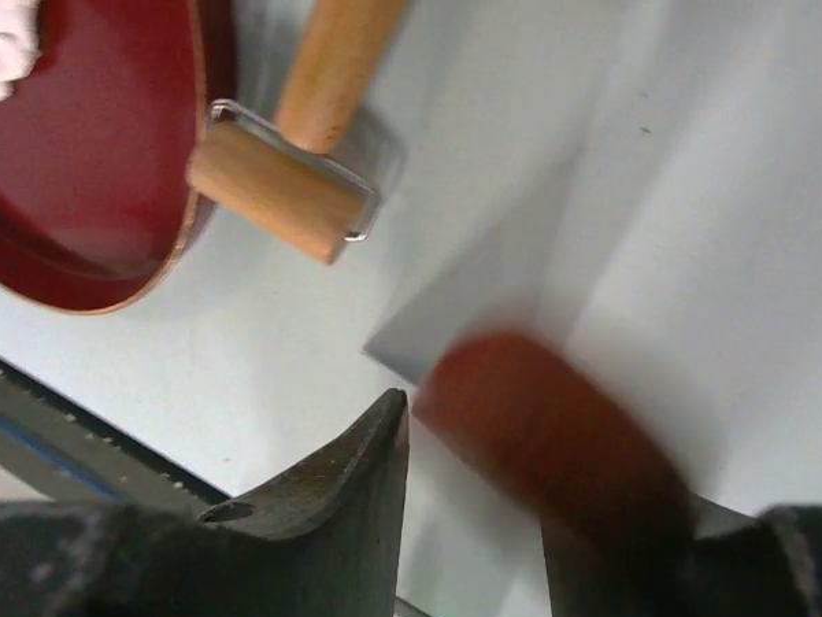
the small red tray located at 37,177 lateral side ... Left
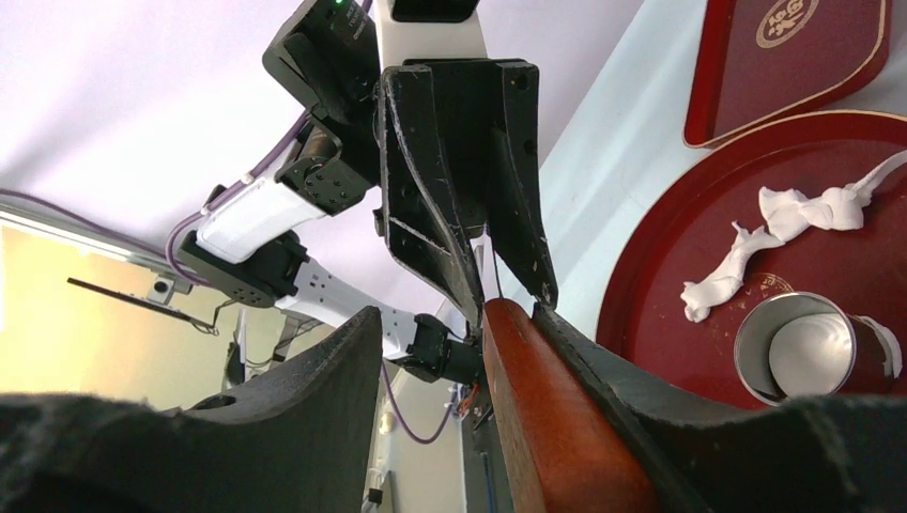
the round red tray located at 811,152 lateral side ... Right
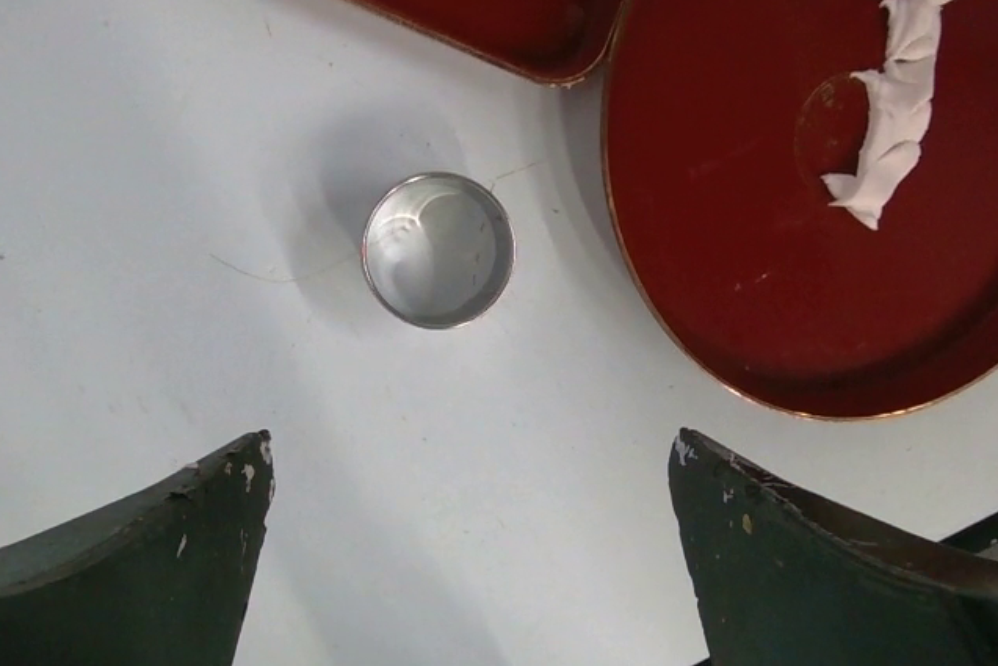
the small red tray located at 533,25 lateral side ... Right
